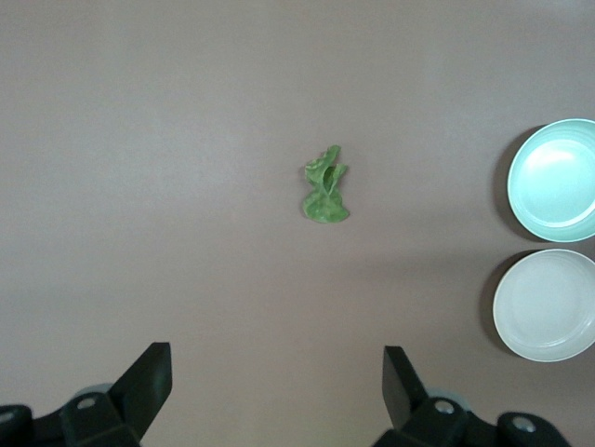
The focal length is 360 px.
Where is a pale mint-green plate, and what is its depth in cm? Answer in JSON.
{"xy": [552, 168], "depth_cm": 59.0}
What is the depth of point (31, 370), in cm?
65.6
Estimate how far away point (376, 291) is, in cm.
62.9
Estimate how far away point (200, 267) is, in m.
0.63
